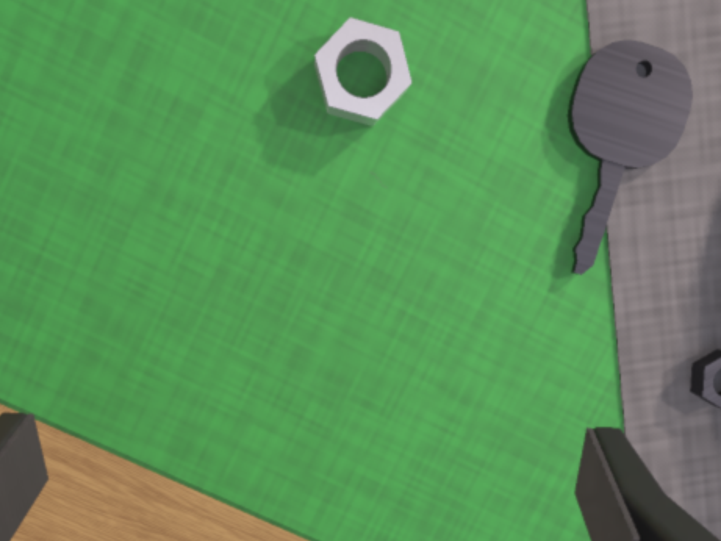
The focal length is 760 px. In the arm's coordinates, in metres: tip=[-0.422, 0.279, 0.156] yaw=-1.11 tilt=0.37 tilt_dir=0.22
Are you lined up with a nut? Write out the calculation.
Nut: pixel (376, 46)
Spot straight below the gripper: (307, 383)
Offset right in the image: about 0.015 m
Offset up in the image: about 0.079 m
Image right, in the arm's axes = (cos(yaw), sin(yaw)) = (cos(-1.11), sin(-1.11)) = (0.445, -0.896)
Image up, in the arm's axes = (-sin(yaw), cos(yaw)) = (0.896, 0.445)
Move = offset right * image right + offset up * image up = 0.015 * (0.445, -0.896) + 0.079 * (0.896, 0.445) = (0.077, 0.022) m
Target = tip + move = (-0.422, 0.279) + (0.077, 0.022) = (-0.345, 0.301) m
Distance to move = sqrt(0.077^2 + 0.022^2) = 0.080 m
Lined up (within 0.02 m)? 0.080 >= 0.02, so no
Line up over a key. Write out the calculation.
Key: pixel (624, 124)
Spot straight below the gripper: (307, 383)
Offset right in the image: about 0.075 m
Offset up in the image: about 0.063 m
Image right, in the arm's axes = (cos(yaw), sin(yaw)) = (cos(-1.11), sin(-1.11)) = (0.445, -0.896)
Image up, in the arm's axes = (-sin(yaw), cos(yaw)) = (0.896, 0.445)
Move = offset right * image right + offset up * image up = 0.075 * (0.445, -0.896) + 0.063 * (0.896, 0.445) = (0.090, -0.039) m
Target = tip + move = (-0.422, 0.279) + (0.090, -0.039) = (-0.332, 0.240) m
Distance to move = sqrt(0.090^2 + (-0.039)^2) = 0.098 m
Lined up to begin with (within 0.02 m)? 0.098 >= 0.02, so no
